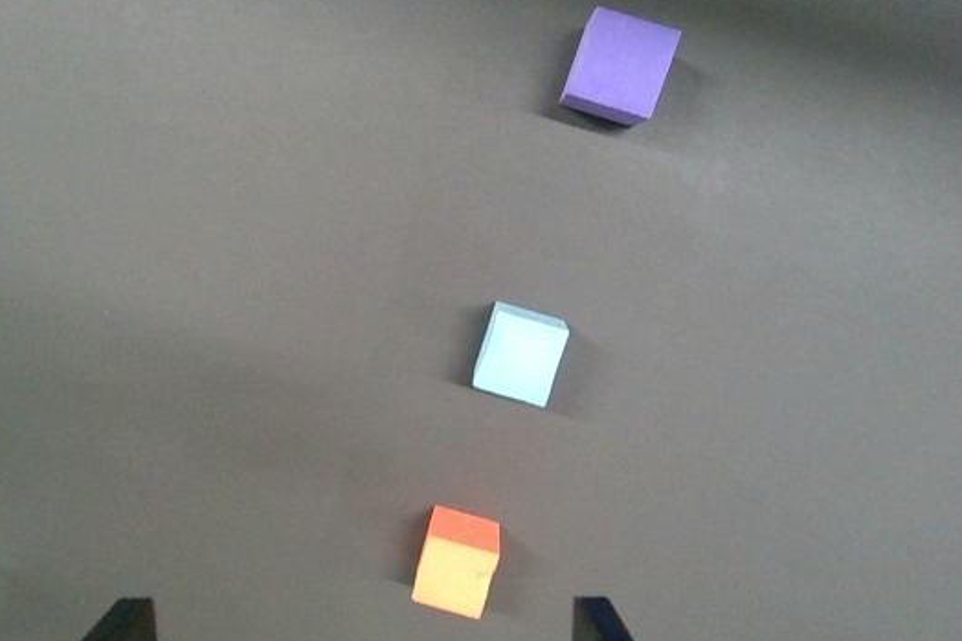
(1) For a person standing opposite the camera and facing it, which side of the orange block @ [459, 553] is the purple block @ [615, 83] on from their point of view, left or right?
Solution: Left
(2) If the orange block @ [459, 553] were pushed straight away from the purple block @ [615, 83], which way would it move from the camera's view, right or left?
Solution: Left
